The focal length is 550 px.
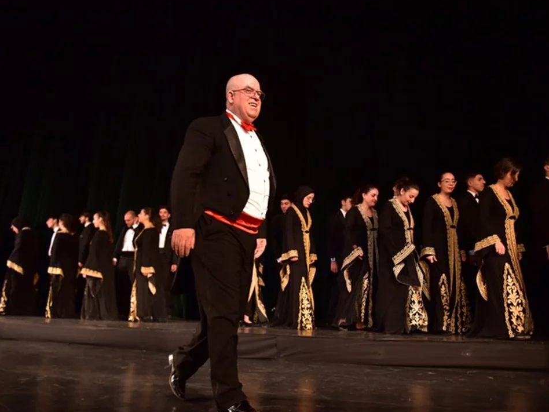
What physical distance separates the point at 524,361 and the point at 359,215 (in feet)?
8.35

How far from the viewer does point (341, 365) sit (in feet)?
13.1

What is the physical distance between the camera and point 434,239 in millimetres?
5151

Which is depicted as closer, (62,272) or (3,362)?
(3,362)

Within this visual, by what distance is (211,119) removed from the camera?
2.46 m

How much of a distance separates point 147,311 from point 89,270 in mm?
952

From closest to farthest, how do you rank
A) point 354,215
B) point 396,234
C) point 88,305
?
point 396,234, point 354,215, point 88,305

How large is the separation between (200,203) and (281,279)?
4084mm

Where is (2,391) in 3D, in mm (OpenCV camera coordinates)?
(-1338, 913, 2743)

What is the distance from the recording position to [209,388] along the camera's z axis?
291 centimetres

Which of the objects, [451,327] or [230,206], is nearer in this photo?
[230,206]

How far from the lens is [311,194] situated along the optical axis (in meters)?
6.04

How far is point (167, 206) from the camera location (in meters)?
7.92

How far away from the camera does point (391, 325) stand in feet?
15.7

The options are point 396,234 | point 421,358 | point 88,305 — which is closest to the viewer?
point 421,358

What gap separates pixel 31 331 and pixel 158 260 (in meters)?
1.88

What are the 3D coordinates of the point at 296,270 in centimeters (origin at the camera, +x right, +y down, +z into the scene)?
(24, 70, 594)

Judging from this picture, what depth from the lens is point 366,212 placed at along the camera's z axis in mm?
5940

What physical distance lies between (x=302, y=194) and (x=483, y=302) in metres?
2.37

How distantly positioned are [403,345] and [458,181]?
11.1 ft

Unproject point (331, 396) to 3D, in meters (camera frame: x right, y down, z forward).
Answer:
(0.29, 0.95, 2.73)

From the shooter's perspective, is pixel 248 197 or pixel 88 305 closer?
pixel 248 197

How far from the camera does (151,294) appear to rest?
7294mm
